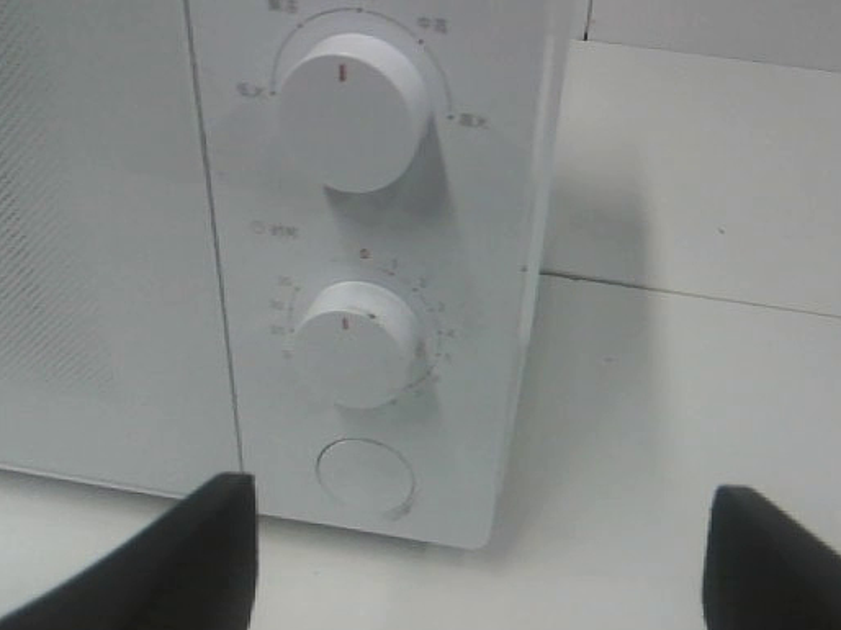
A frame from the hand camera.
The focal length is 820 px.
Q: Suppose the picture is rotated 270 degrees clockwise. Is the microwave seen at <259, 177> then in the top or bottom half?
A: bottom
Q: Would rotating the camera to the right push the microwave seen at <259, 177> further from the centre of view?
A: yes
